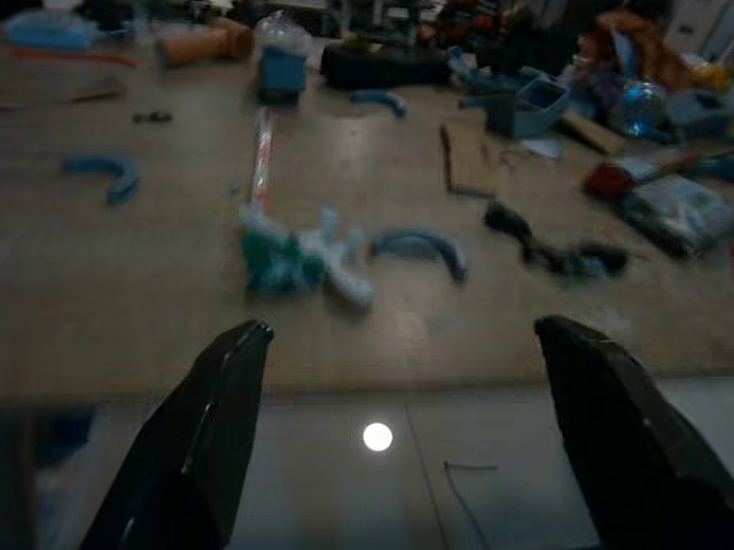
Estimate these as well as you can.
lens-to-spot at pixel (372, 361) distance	22.4 cm.
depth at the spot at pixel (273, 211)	31.6 cm.
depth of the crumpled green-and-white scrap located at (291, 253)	25.4 cm.
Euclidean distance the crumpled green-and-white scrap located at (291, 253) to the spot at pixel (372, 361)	7.4 cm.
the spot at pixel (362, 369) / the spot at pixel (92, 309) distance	13.4 cm.
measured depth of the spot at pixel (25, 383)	19.1 cm.
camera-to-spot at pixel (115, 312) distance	22.7 cm.
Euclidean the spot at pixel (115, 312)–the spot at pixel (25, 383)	4.7 cm.
